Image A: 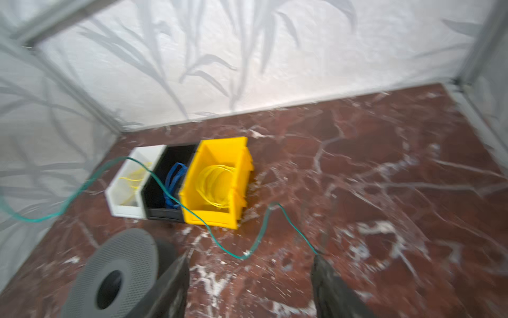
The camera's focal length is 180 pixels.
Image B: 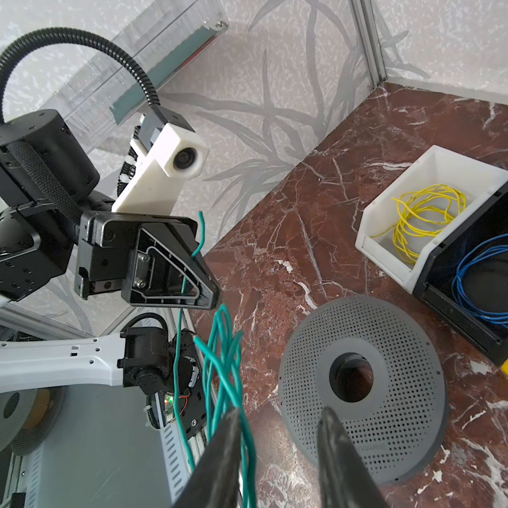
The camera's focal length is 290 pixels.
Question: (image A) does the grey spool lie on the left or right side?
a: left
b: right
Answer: a

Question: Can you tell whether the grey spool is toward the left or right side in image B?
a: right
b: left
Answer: a

